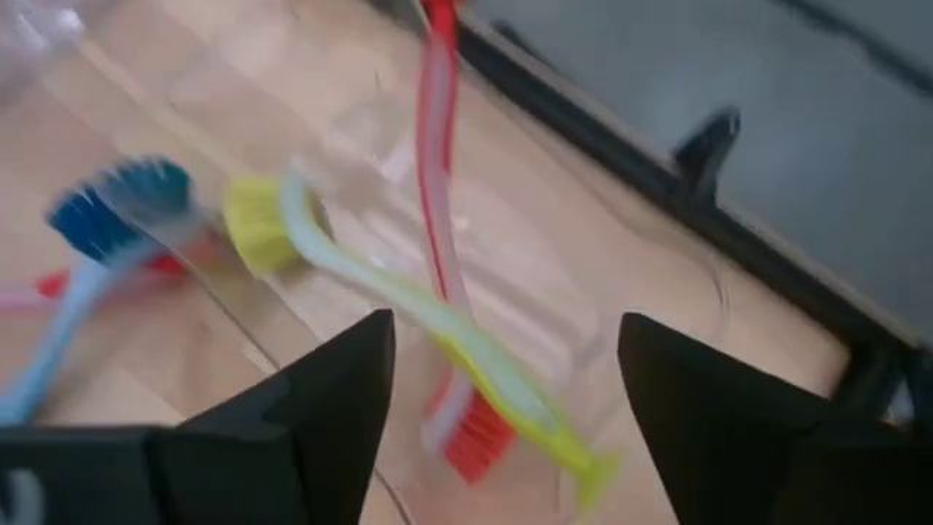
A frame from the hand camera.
If you rotated this photo by 180 degrees, would the red brush at (464, 430) be the lower of the two, compared with the blue brush at (114, 248)?
no
To extend this photo's scene beyond the gripper, continuing away from the blue brush at (114, 248), should I add canvas on the right or left edge?
right
Which object has less sideways clearance from the picture's left border, the red brush at (464, 430) or the blue brush at (114, 248)?
the blue brush
